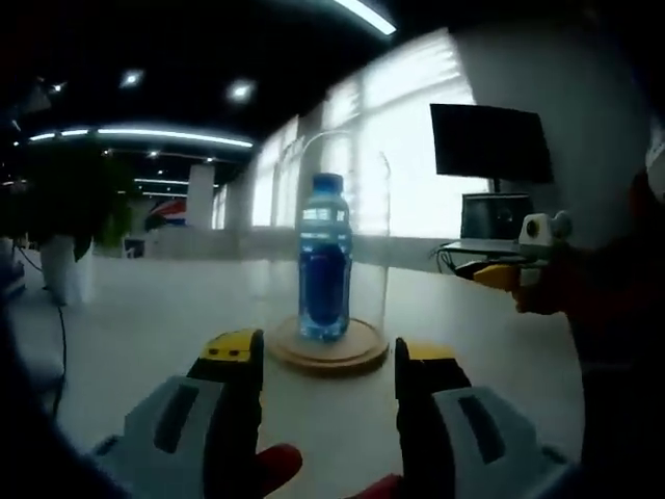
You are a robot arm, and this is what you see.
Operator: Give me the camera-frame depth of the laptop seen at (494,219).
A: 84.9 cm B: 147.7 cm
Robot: A
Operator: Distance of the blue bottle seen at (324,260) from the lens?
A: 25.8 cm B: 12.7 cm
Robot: A
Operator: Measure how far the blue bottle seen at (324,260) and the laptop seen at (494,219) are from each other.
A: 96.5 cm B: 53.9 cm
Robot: A
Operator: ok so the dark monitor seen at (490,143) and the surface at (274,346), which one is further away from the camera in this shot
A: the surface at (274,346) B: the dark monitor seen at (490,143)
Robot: B
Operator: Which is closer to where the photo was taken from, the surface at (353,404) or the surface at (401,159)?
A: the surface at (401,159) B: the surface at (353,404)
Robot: B
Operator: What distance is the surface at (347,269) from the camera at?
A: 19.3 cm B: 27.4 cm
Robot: B
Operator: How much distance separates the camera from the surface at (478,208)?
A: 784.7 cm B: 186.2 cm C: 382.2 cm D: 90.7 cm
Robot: D
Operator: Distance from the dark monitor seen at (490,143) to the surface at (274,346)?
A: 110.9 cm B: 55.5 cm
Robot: A
